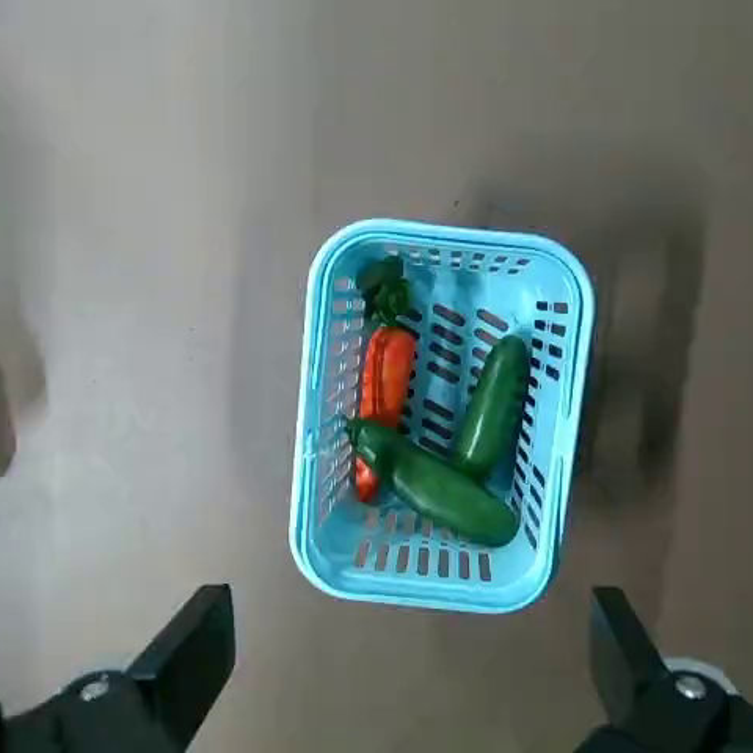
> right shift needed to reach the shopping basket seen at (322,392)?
No.
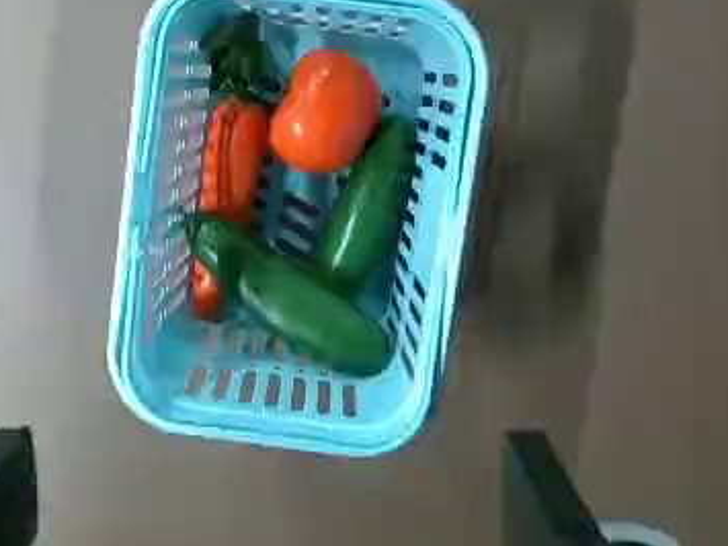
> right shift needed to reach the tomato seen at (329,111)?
Yes.
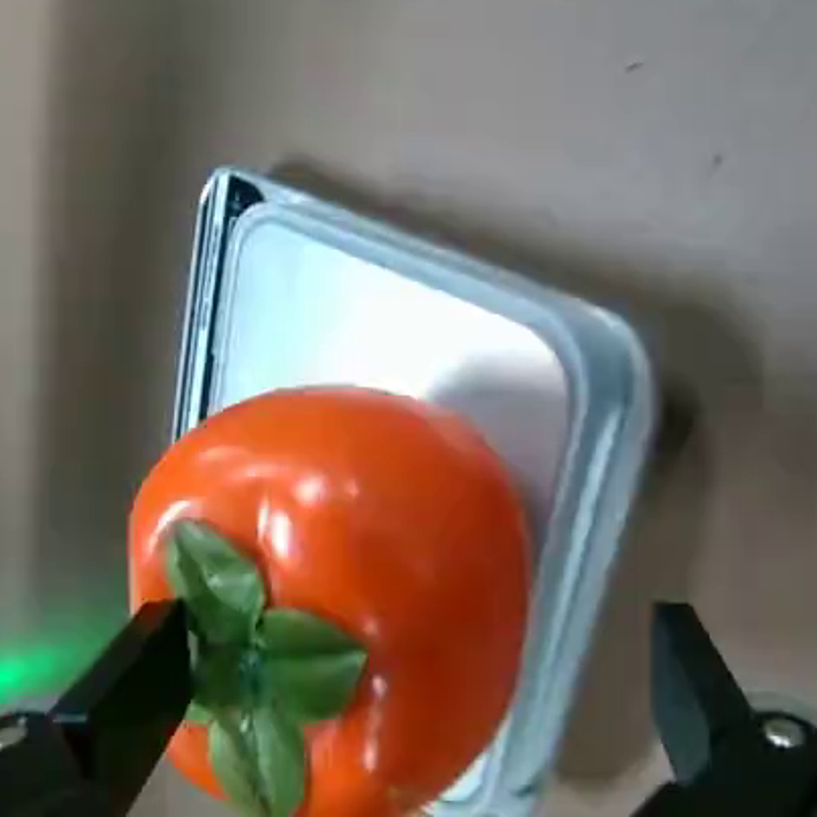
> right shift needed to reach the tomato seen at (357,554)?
No.
